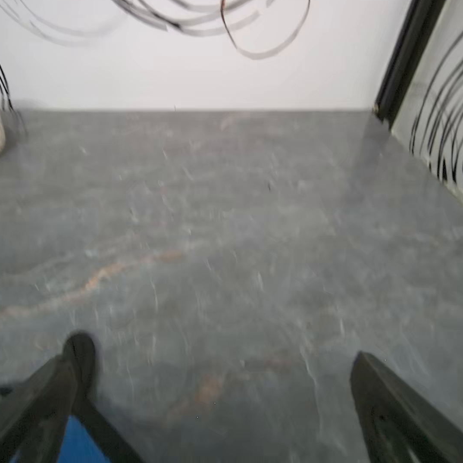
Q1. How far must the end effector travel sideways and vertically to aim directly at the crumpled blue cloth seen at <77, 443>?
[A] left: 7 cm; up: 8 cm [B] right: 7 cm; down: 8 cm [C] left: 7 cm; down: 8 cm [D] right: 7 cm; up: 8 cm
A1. C

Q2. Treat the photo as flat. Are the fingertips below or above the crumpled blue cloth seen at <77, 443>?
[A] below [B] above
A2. B

